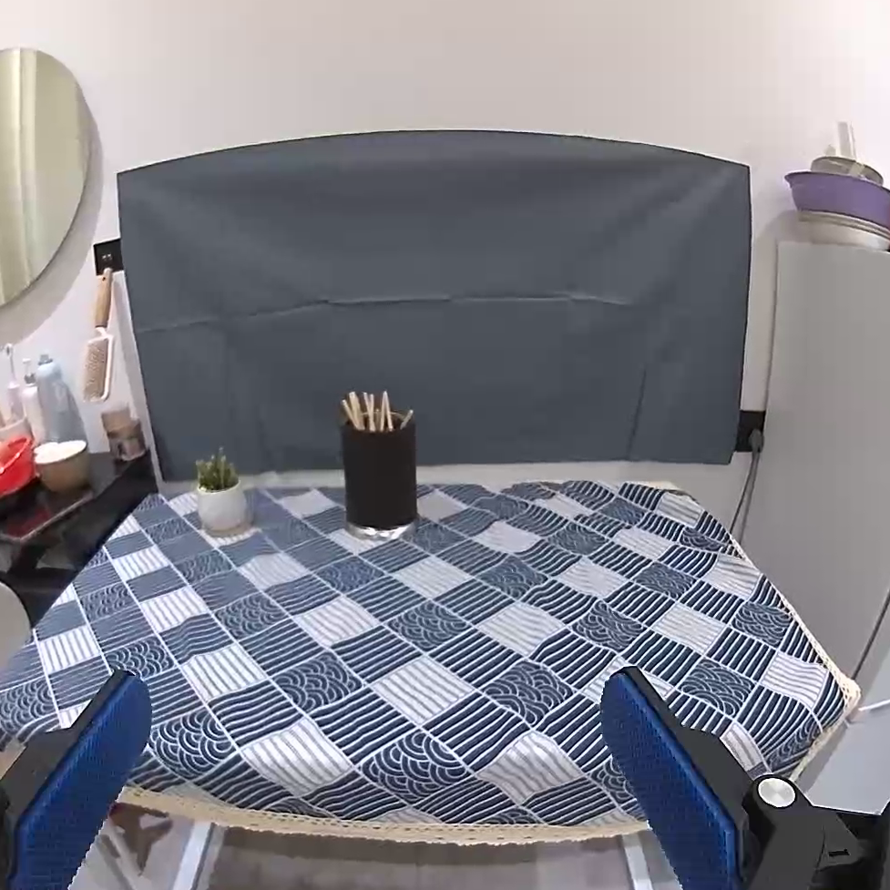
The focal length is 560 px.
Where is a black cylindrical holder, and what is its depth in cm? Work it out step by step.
Pixel: (377, 456)
Endpoints: (345, 477), (415, 474)
Size in the image = √((415 − 345)² + (477 − 474)²) = 70 px
Actual size ≈ 10.0 cm
Distance = focal length × actual size / size in the image = 560 × 10.0 / 70 = 80.0 cm
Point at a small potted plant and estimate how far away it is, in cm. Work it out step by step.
Pixel: (220, 493)
Endpoints: (209, 459), (230, 533)
Size in the image = √((230 − 209)² + (533 − 459)²) = 77 px
Actual size ≈ 11.6 cm
Distance = focal length × actual size / size in the image = 560 × 11.6 / 77 = 84.4 cm
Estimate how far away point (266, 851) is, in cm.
105.8
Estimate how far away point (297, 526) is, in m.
0.863
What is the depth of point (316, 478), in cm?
105.1
